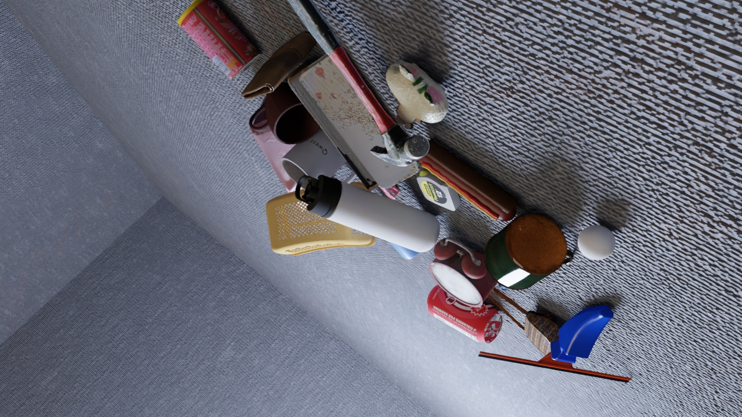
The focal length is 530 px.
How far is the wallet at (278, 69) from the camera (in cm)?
76.5
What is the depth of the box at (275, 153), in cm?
104.8
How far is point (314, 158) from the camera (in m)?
0.872
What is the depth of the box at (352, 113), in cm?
79.2
